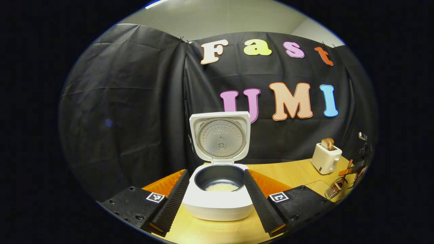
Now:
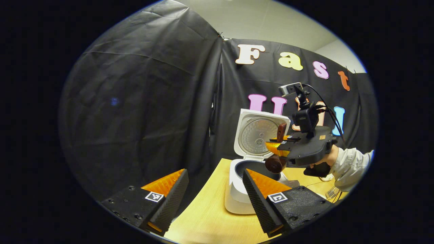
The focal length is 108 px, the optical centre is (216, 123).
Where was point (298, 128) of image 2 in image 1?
[282, 116]
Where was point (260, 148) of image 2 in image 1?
[226, 151]
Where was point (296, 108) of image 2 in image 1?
[273, 96]
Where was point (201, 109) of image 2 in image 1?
[172, 119]
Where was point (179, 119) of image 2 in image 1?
[149, 133]
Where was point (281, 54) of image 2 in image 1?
[246, 43]
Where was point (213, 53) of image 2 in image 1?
[175, 60]
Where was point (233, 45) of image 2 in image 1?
[196, 46]
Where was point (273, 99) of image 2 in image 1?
[245, 92]
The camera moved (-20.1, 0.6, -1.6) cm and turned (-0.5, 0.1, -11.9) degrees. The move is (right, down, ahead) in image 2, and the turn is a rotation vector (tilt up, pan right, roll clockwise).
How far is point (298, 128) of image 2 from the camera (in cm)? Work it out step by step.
Match in image 1: (282, 116)
Lens distortion: too large to triangulate
Estimated depth ≈ 72.2 cm
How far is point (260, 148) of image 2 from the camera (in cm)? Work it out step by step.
Match in image 1: (226, 151)
Lens distortion: too large to triangulate
Estimated depth ≈ 46.5 cm
